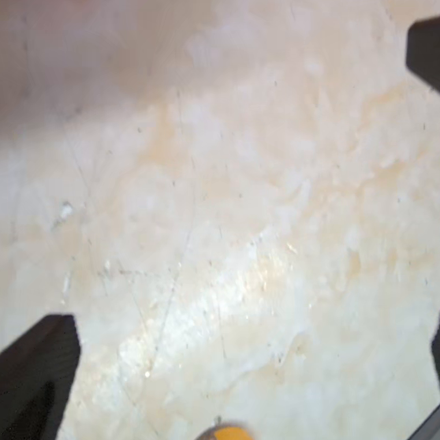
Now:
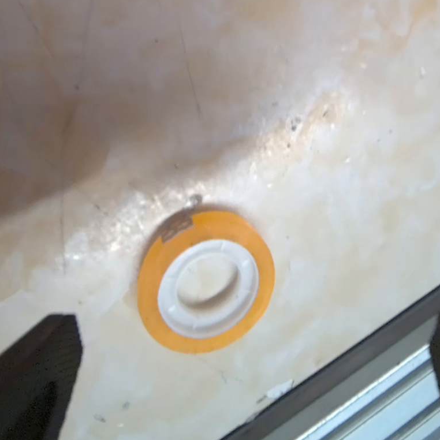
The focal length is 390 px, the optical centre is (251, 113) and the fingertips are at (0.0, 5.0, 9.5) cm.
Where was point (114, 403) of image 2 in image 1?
out of view
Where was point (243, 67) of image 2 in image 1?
[252, 323]
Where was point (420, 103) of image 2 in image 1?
[354, 333]
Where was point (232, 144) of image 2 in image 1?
[242, 376]
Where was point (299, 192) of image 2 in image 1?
[282, 407]
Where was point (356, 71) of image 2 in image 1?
[316, 318]
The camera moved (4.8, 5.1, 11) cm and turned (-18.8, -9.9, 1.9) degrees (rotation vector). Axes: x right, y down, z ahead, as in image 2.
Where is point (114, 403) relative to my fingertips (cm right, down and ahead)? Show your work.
Same point in image 1: out of view, so can't triangulate
Depth by eye ≈ 15.7 cm
Right of the camera ≈ -5.6 cm
Down from the camera ≈ 11.0 cm
Offset = (right, down, depth) - fingertips = (-5.6, 11.0, 15.7) - (0.0, 5.0, 9.5) = (-5.6, 6.0, 6.2) cm
Between the fingers? no
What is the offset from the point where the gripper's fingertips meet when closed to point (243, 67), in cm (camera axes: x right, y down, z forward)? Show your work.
Same point in image 1: (252, 323)
Lens distortion: small, but non-square pixels can throw off triangulation
Depth by eye ≈ 14.1 cm
Right of the camera ≈ -0.3 cm
Down from the camera ≈ -1.5 cm
Offset = (right, down, depth) - fingertips = (-0.3, -1.5, 14.1) - (0.0, 5.0, 9.5) = (-0.3, -6.5, 4.6) cm
Between the fingers? no
